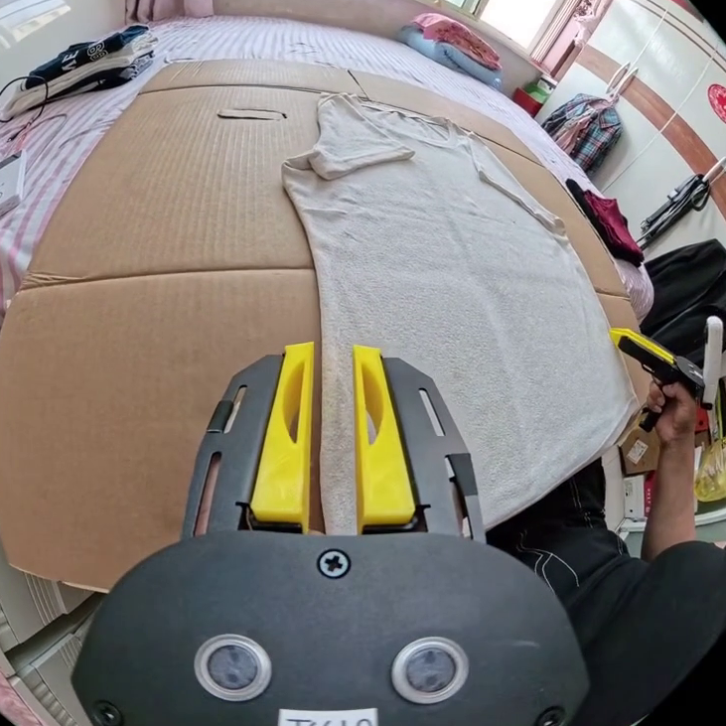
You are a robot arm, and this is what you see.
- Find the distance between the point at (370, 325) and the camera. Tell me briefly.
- The point at (370, 325) sits 354mm from the camera.
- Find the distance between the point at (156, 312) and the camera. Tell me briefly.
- The point at (156, 312) sits 270mm from the camera.
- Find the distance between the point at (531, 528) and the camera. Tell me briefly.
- The point at (531, 528) sits 467mm from the camera.
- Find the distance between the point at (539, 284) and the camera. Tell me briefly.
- The point at (539, 284) sits 541mm from the camera.
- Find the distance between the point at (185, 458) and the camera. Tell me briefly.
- The point at (185, 458) sits 238mm from the camera.
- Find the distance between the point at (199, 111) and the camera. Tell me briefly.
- The point at (199, 111) sits 422mm from the camera.
